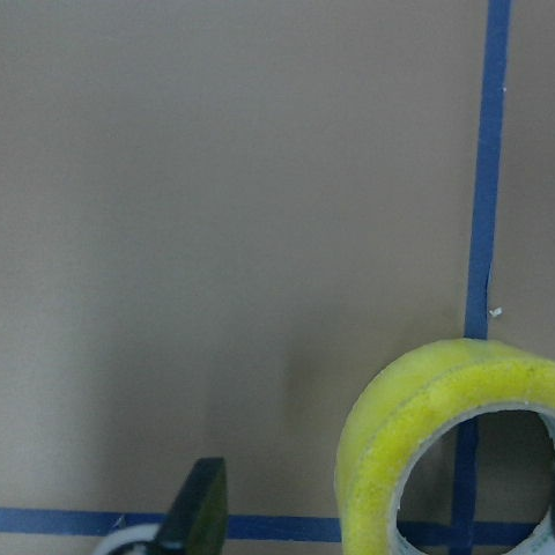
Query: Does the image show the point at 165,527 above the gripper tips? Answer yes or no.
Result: no
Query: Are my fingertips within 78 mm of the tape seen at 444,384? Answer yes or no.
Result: yes
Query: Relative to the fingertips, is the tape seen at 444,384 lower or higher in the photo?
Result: higher
